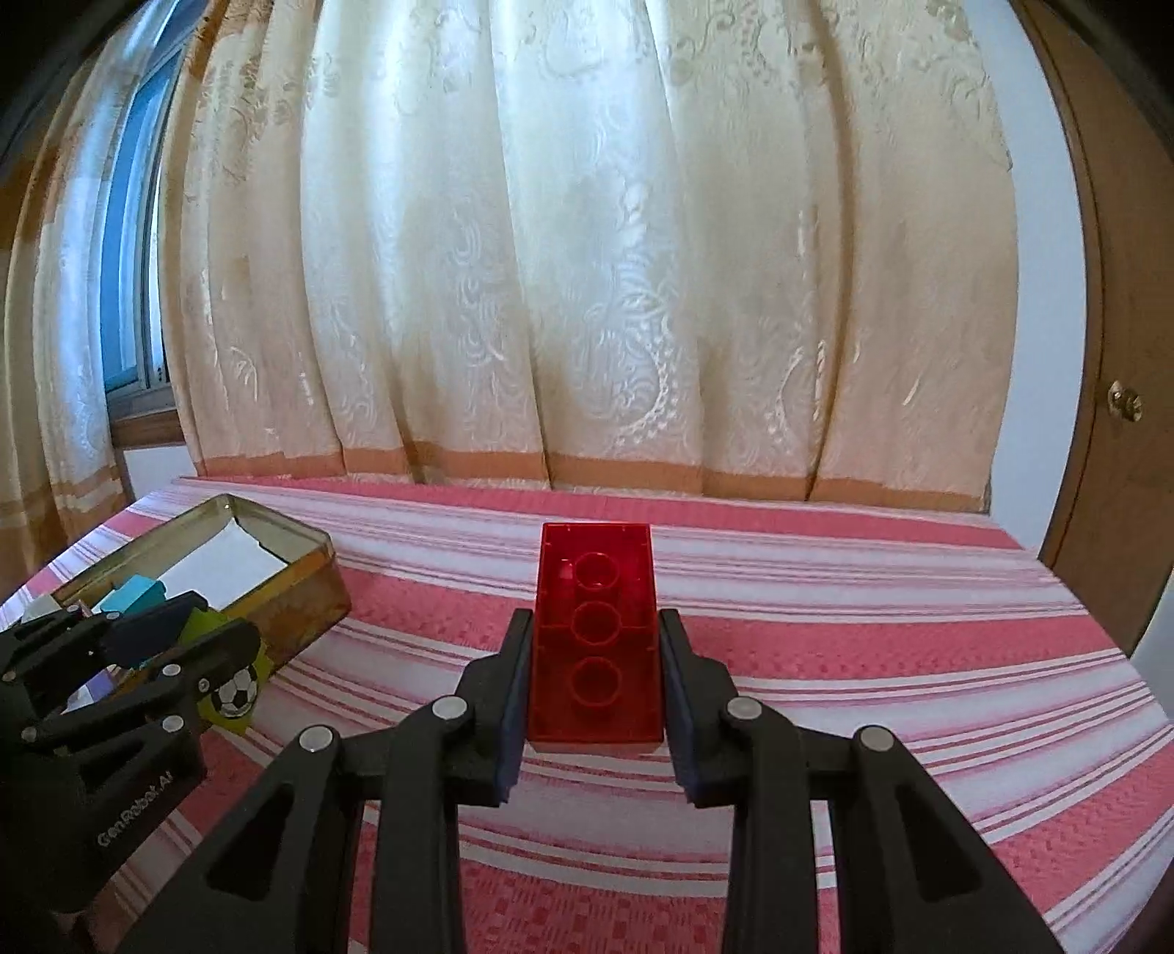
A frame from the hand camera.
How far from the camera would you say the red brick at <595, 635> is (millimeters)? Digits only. 109
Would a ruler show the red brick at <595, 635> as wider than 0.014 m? yes
